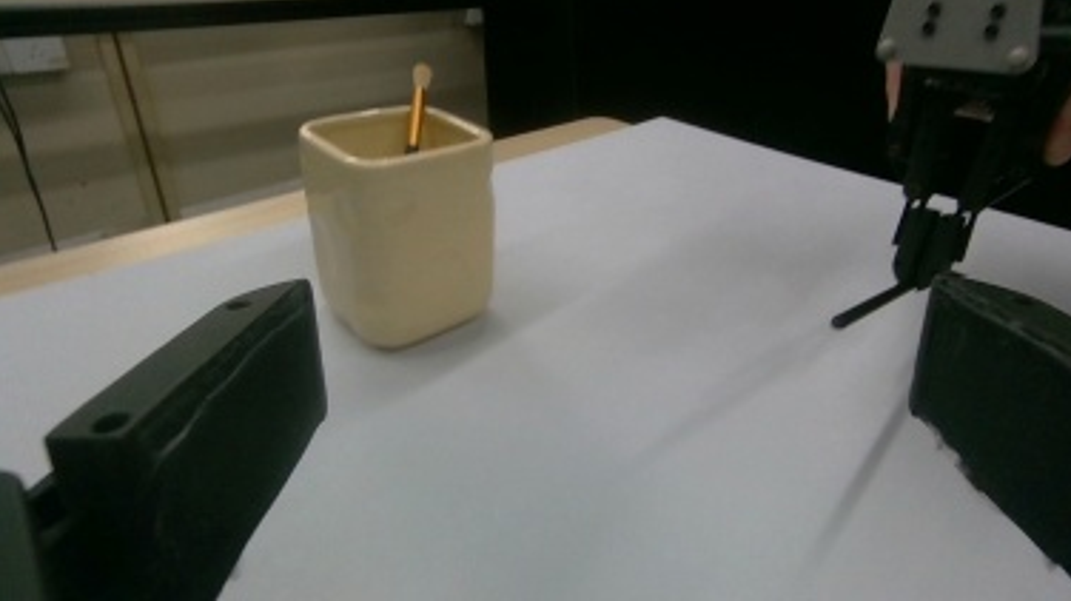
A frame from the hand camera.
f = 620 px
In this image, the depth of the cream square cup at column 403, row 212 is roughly 0.30 metres.
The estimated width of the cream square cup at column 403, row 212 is 0.10 metres.
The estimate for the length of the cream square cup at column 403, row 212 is 0.14 metres.
